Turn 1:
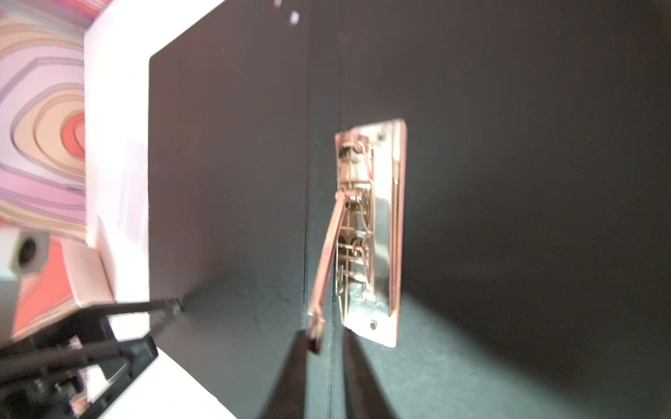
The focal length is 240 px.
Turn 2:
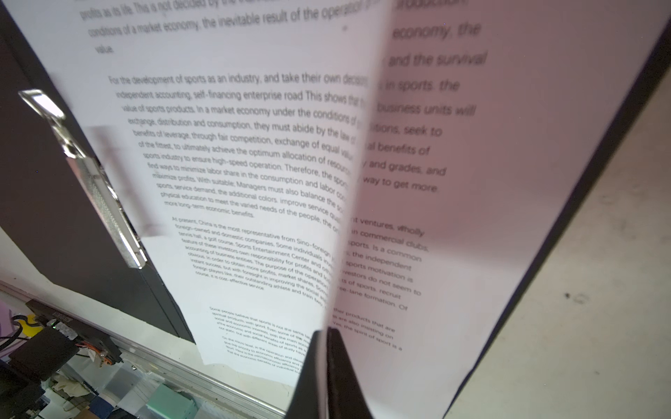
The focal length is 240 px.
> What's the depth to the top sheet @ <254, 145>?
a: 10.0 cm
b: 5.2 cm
a
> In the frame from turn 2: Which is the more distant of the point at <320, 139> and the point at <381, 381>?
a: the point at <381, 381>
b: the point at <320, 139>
a
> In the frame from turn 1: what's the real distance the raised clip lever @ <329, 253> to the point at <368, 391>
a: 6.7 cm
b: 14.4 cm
a
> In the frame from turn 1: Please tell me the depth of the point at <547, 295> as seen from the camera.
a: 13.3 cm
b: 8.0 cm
b
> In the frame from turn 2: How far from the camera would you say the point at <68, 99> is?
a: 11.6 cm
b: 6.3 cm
a
